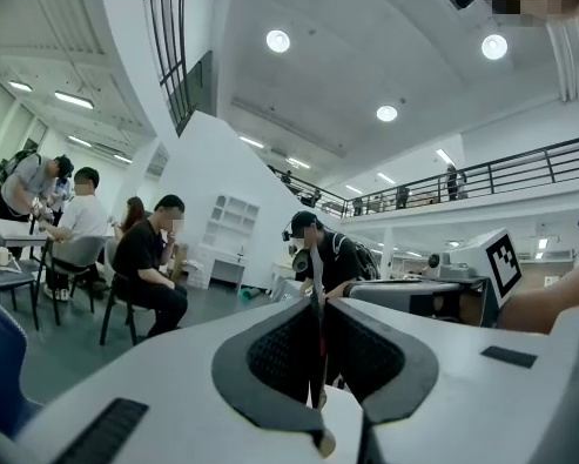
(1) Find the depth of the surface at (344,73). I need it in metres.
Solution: About 4.08 m from the camera.
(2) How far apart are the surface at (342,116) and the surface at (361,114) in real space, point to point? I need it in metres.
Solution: About 0.77 m apart.
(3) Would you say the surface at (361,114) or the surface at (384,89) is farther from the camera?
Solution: The surface at (361,114) is the farther one.
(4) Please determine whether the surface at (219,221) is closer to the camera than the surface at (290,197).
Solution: yes
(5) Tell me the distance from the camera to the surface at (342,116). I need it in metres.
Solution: The camera is 5.84 m from the surface at (342,116).
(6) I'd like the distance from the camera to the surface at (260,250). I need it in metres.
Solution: Maybe 4.59 m.
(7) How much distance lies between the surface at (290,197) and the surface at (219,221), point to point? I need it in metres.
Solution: About 2.09 m.
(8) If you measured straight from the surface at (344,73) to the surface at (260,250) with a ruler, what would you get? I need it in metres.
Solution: Around 5.92 m.
